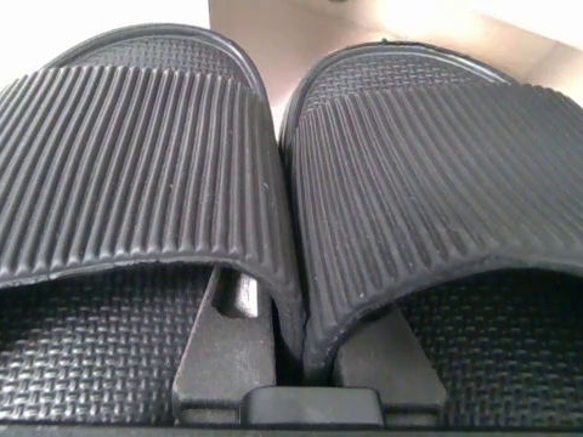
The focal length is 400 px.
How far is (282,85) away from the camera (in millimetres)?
532

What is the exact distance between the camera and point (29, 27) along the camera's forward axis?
0.427 meters

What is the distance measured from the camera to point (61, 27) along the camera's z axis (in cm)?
40.5

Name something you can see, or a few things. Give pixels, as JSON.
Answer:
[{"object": "black slippers", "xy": [162, 158]}]

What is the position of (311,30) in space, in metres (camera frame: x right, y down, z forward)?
(0.028, -0.272, 0.579)

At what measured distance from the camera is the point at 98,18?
1.217 feet

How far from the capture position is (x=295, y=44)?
568 millimetres

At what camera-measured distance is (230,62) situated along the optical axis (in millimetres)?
148

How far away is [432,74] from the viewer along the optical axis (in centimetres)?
14.8

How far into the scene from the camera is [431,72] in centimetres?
15.0
